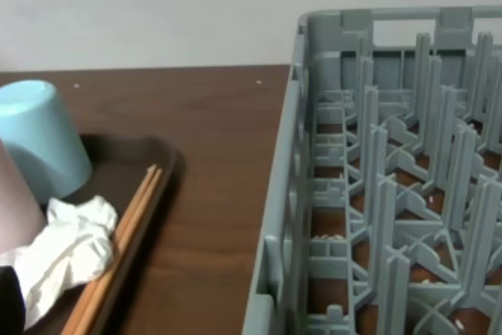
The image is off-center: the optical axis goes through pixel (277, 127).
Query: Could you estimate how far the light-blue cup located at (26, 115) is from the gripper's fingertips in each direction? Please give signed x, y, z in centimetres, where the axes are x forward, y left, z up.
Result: (27.1, 18.9, 4.4)
